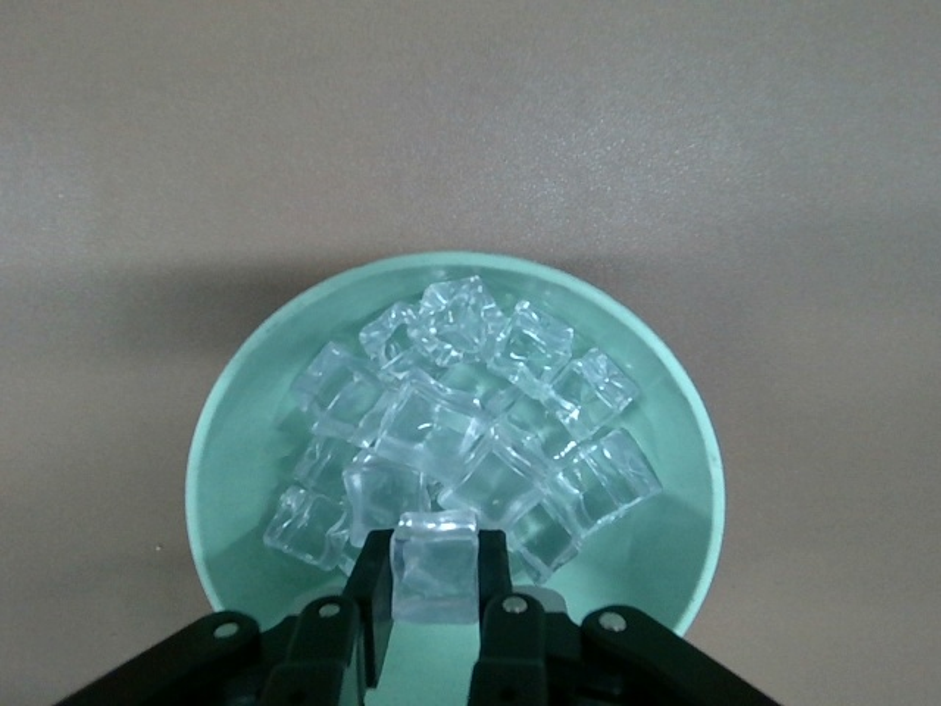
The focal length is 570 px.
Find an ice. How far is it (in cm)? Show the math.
Position in the image: (435, 544)
Edges: (434, 514), (434, 622)
Span in the image = 622 - 514 = 108 px
Actual span: about 2.7 cm
Distance = focal length * actual span / span in the image = 570 * 2.7 / 108 = 14.2 cm
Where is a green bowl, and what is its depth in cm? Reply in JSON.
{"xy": [652, 559], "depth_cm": 15.9}
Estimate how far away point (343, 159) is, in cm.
17.6
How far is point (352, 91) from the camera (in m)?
0.172
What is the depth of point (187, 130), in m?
0.175
